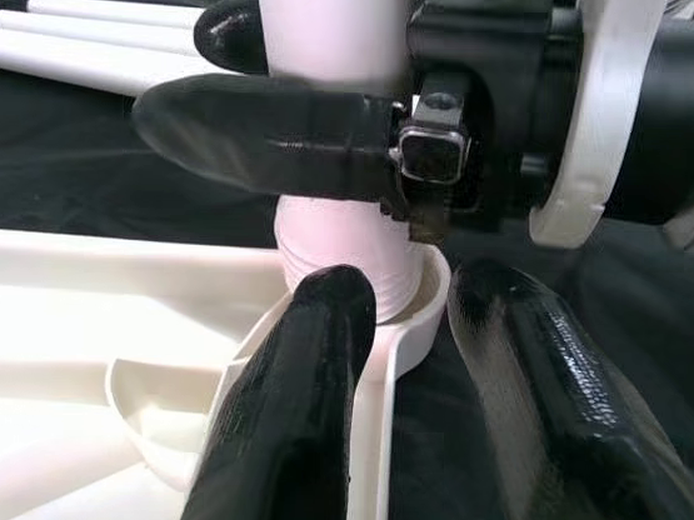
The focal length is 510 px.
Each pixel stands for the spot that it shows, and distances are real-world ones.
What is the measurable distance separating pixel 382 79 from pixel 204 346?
0.436 ft

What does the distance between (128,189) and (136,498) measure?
0.181 meters

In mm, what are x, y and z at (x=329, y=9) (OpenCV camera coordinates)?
(-4, -54, 108)

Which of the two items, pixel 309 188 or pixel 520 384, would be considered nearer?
pixel 520 384

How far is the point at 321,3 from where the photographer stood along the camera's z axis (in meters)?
0.108

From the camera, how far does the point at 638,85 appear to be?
0.283ft

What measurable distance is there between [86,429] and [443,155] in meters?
0.160

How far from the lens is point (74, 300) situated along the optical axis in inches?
8.40

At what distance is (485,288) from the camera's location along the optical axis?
8.4cm

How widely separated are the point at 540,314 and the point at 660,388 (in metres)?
0.194

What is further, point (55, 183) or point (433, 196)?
point (55, 183)

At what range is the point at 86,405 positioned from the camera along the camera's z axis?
0.189 m

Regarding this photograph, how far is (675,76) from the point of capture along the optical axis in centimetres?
9.3

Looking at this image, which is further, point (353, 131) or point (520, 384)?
point (353, 131)

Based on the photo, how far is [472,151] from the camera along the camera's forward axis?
10.4cm

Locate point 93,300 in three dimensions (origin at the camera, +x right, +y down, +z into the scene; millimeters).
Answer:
(-104, 17, 214)

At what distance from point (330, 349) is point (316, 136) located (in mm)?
53

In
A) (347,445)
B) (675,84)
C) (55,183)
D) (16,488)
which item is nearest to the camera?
(347,445)

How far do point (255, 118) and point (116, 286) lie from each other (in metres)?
0.133

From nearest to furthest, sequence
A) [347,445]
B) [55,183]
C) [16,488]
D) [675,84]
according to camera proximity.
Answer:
1. [347,445]
2. [675,84]
3. [16,488]
4. [55,183]

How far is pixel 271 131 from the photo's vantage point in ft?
0.357

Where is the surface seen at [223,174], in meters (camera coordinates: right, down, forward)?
(-0.029, -0.020, 0.121)

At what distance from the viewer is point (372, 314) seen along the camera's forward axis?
93 millimetres
